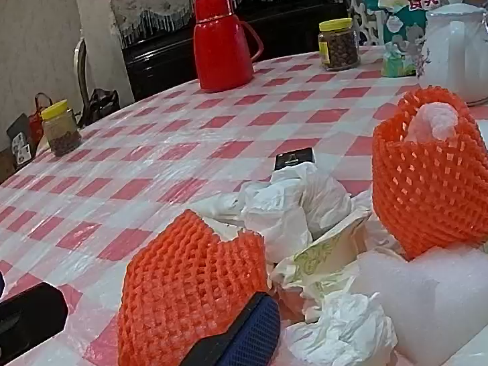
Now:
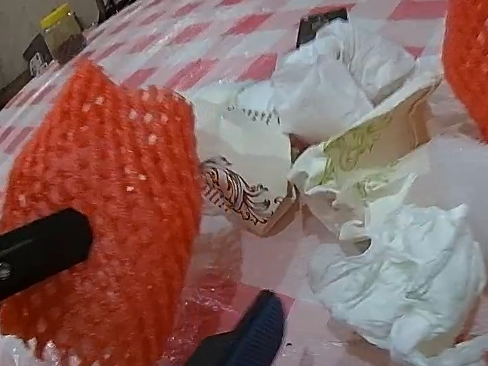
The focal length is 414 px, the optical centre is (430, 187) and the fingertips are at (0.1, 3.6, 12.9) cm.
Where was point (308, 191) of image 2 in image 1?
[284, 286]
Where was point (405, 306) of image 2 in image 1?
[340, 350]
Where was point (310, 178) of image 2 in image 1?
[285, 278]
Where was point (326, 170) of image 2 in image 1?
[295, 273]
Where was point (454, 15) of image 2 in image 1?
[375, 174]
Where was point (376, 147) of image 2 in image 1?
[329, 258]
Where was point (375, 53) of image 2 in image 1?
[325, 201]
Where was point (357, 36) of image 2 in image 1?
[317, 181]
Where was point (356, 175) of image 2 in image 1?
[315, 277]
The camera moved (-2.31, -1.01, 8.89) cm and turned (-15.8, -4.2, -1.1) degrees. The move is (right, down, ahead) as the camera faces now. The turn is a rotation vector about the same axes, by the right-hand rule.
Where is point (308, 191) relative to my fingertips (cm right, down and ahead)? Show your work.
In image 1: (284, 286)
Lens distortion: too large to triangulate
Depth by eye ≈ 16.2 cm
Right of the camera = (x − centre x) × depth / focal length = (308 − 430) × 16.2 / 414 = -4.8 cm
Down from the camera = (y − centre y) × depth / focal length = (191 − 187) × 16.2 / 414 = 0.2 cm
Offset = (right, down, depth) − fingertips = (-4.8, 0.2, 16.2) − (0.1, 3.6, 12.9) = (-4.9, -3.4, 3.3) cm
Would the fingertips close on that exact spot? no
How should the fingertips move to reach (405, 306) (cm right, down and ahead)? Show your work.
In image 1: (340, 350)
Lens distortion: too large to triangulate
Depth by eye ≈ 11.2 cm
Right of the camera = (x − centre x) × depth / focal length = (405 − 430) × 11.2 / 414 = -0.7 cm
Down from the camera = (y − centre y) × depth / focal length = (306 − 187) × 11.2 / 414 = 3.2 cm
Offset = (right, down, depth) − fingertips = (-0.7, 3.2, 11.2) − (0.1, 3.6, 12.9) = (-0.8, -0.4, -1.7) cm
Would the fingertips close on that exact spot? yes
